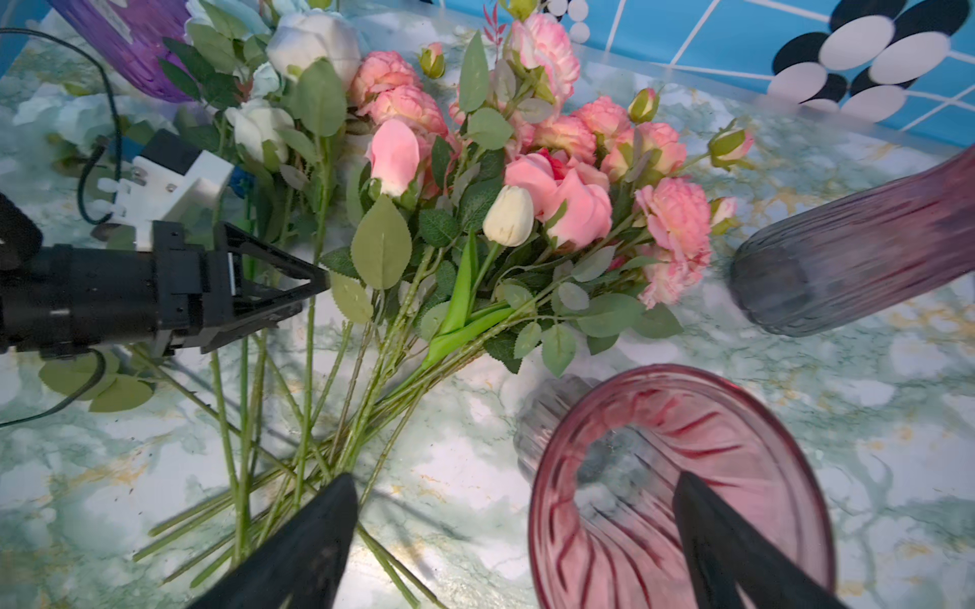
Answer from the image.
In camera coordinates, the white tulip bud @ [509, 221] has a depth of 26.2 centimeters.
The lateral move that lines the hand up with the vase @ [885, 244] is 24.9 centimeters right.
Along the gripper's pointing direction, the vase @ [885, 244] lies ahead of the fingertips by 15.5 centimeters.
